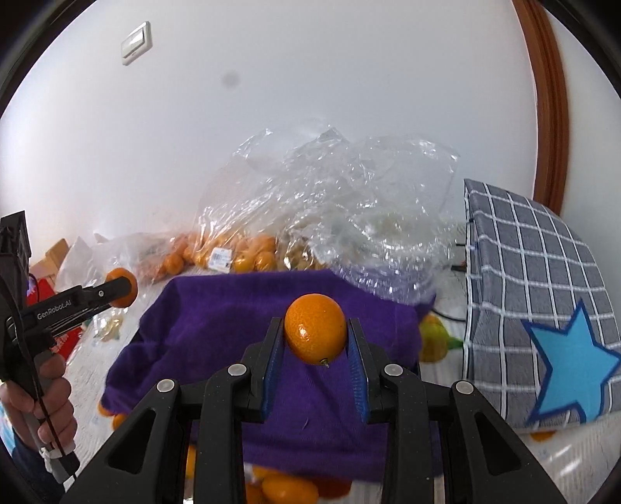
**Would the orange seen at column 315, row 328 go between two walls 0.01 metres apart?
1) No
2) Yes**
1

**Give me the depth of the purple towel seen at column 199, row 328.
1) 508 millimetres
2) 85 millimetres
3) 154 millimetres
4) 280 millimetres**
4

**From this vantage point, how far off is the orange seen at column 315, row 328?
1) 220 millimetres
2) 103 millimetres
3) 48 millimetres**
2

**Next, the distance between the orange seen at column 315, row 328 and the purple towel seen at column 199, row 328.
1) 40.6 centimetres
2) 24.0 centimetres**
2

